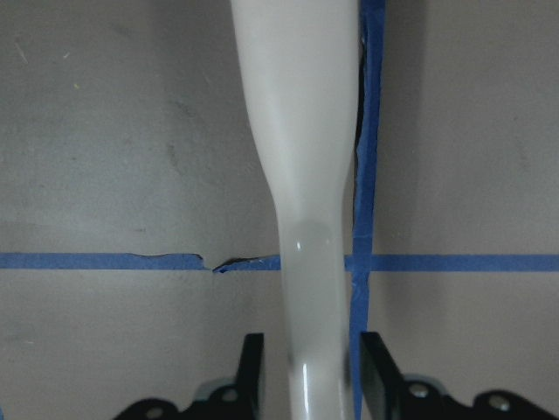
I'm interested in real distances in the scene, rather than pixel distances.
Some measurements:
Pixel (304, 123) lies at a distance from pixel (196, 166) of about 0.083 meters.
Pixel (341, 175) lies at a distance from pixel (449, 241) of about 0.099 meters.
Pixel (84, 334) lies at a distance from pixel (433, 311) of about 0.202 meters.
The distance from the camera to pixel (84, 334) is 0.241 meters.
